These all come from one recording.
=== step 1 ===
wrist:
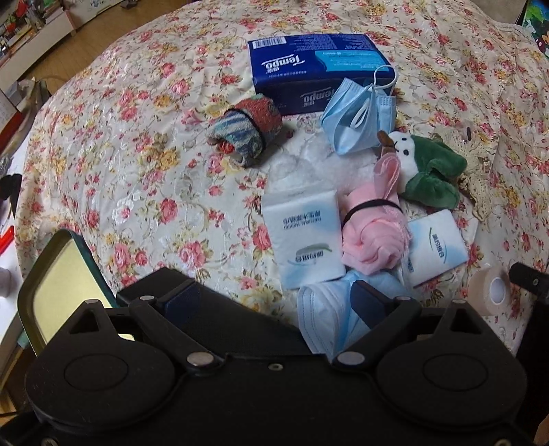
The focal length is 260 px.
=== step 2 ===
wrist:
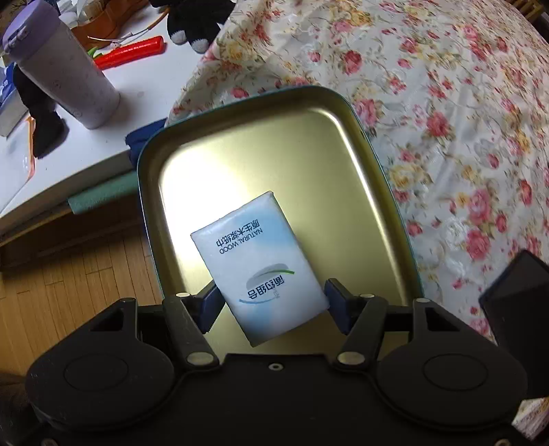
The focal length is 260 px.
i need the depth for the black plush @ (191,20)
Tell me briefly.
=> The scene depth at the black plush @ (191,20) is 248 millimetres.
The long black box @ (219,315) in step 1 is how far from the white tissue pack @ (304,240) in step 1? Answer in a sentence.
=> A string stretched from the white tissue pack @ (304,240) in step 1 to the long black box @ (219,315) in step 1 would measure 83 millimetres.
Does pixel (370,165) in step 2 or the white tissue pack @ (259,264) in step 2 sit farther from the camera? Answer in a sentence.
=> Of pixel (370,165) in step 2 and the white tissue pack @ (259,264) in step 2, the more remote from the camera is pixel (370,165) in step 2.
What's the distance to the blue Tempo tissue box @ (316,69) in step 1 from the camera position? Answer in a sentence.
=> Along the camera's viewing axis, the blue Tempo tissue box @ (316,69) in step 1 is 217 millimetres out.
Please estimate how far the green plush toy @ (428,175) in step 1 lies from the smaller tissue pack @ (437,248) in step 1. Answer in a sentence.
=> Going straight from the green plush toy @ (428,175) in step 1 to the smaller tissue pack @ (437,248) in step 1 covers 61 millimetres.
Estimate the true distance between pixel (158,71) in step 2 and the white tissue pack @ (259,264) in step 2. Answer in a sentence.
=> The white tissue pack @ (259,264) in step 2 lies at a distance from pixel (158,71) in step 2 of about 283 millimetres.
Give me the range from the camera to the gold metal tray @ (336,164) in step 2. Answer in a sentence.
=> The z-distance from the camera to the gold metal tray @ (336,164) in step 2 is 227 millimetres.
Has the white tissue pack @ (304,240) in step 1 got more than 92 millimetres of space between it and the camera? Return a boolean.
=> True
